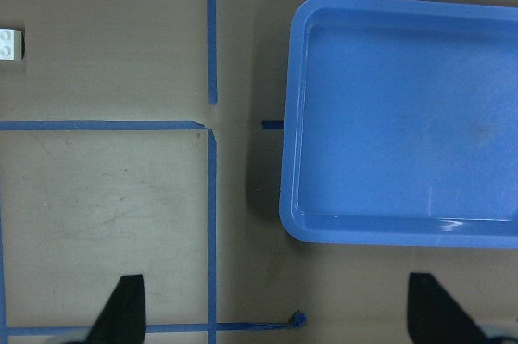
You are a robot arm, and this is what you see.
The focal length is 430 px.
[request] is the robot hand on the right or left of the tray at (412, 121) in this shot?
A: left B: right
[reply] A
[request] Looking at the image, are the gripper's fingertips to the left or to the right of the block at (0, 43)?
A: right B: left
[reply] A
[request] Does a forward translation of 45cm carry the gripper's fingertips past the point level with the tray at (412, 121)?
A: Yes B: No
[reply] A
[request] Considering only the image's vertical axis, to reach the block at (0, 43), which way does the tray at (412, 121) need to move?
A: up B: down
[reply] A
